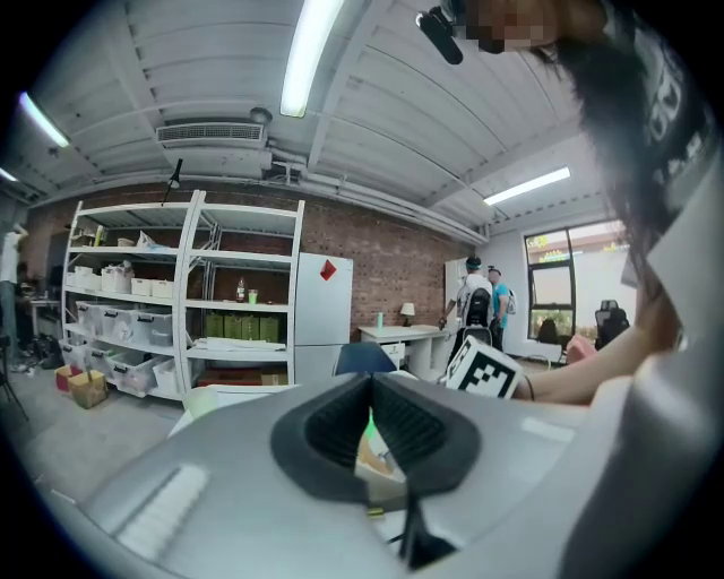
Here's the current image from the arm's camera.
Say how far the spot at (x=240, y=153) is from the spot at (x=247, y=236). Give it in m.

About 0.98 meters apart.

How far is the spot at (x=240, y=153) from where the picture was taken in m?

1.30 meters.

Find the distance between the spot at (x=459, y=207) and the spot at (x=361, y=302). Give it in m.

2.59 meters

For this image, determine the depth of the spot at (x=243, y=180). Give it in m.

Its depth is about 1.65 meters.

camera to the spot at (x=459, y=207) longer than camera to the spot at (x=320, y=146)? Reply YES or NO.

YES

